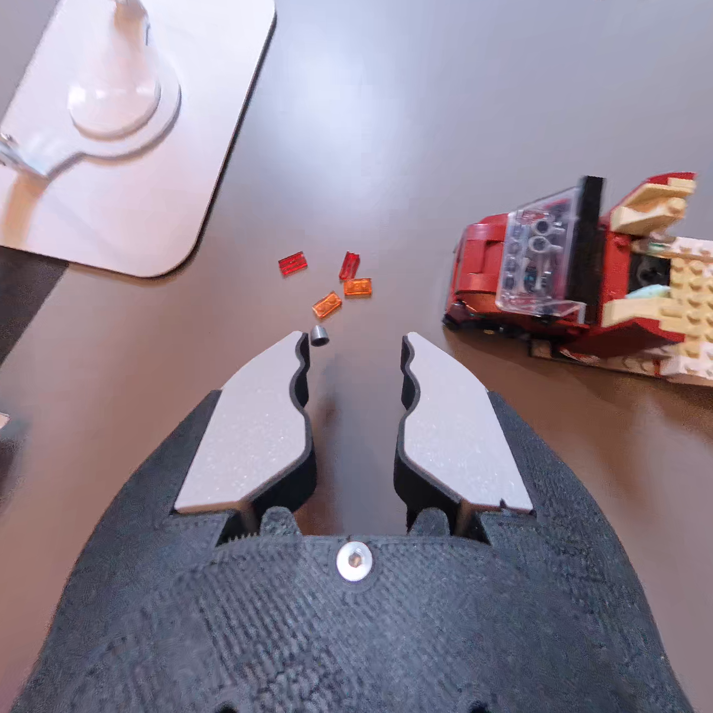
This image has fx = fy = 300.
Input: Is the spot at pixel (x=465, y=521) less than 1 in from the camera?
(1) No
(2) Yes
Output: 1
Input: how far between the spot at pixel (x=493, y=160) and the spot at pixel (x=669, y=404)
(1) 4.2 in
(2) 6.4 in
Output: 2
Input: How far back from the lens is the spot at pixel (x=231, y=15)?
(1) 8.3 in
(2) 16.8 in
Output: 1
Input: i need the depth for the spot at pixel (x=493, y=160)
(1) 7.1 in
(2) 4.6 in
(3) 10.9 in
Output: 1
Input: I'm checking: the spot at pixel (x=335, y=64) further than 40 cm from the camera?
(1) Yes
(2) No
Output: 2
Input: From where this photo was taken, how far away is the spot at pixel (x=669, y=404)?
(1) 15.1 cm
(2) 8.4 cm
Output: 1
